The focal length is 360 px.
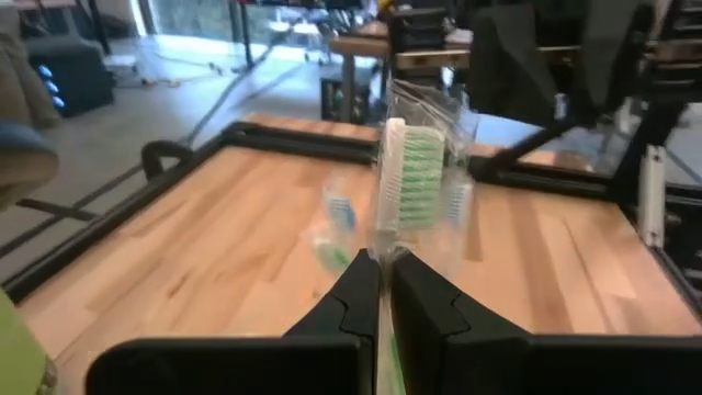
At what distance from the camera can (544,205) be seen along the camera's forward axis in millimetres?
581

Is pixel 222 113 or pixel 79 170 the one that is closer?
pixel 79 170

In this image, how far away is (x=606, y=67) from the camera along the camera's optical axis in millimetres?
151

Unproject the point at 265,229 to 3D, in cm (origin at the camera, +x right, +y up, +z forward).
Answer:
(-12.3, -4.1, 49.9)

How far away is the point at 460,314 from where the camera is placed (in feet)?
0.21

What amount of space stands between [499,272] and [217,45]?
503.6 centimetres

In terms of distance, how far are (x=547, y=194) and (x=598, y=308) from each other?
25.3cm

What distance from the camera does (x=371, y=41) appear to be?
178.6 centimetres

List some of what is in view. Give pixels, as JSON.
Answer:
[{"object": "green-bristled toothbrush", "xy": [411, 175]}]

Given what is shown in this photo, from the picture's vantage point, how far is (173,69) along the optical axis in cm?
404.9

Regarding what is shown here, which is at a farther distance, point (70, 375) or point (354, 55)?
point (354, 55)

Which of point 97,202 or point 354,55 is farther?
point 97,202

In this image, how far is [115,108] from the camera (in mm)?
3263

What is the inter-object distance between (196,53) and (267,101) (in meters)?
1.86

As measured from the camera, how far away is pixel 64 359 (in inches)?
12.82

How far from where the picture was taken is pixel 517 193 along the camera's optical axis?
1.996 feet

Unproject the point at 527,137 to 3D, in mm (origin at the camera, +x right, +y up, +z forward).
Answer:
(288, 105, 586)

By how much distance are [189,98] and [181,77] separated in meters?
0.56
